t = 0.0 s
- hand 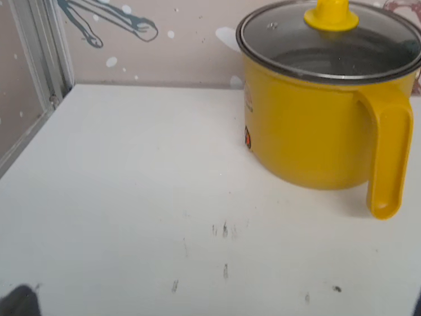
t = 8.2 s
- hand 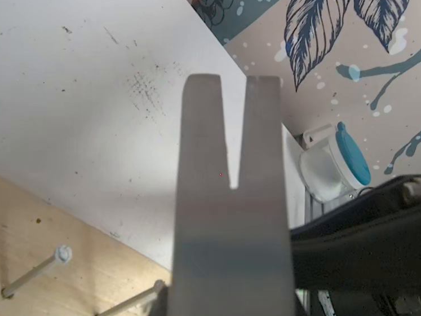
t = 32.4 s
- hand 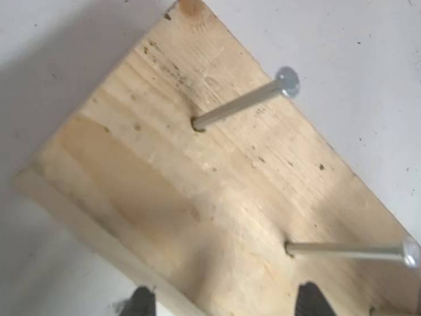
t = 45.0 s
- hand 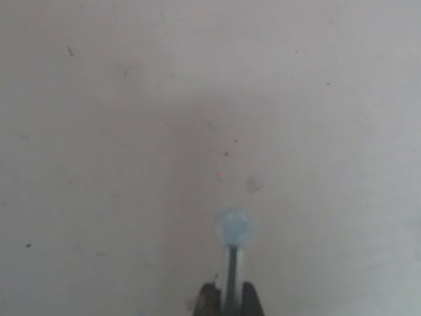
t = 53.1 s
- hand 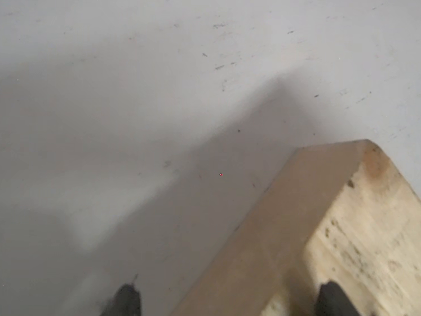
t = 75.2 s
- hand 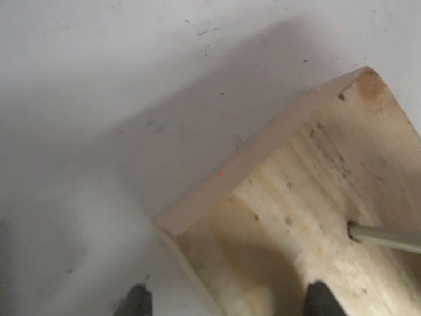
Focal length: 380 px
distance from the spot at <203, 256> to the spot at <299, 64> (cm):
9.0
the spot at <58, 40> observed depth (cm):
12.6
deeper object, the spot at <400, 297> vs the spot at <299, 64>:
spot at <299, 64>
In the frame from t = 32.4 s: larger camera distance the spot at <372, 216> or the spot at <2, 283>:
spot at <372, 216>
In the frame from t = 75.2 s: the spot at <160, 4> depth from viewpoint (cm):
13.7
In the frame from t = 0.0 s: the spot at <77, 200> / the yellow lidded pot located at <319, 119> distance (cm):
23.6
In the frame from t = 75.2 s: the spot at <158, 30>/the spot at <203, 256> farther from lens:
spot at <158, 30>
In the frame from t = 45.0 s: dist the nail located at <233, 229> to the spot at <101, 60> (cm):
6.7
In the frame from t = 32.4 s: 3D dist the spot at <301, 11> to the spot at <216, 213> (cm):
15.4
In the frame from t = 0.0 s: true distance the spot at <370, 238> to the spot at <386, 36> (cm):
16.5
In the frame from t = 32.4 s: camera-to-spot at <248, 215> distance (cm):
13.1
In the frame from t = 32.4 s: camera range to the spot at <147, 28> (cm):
16.5
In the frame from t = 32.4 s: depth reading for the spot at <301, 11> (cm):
22.6
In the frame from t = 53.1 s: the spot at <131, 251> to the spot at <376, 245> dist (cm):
7.2
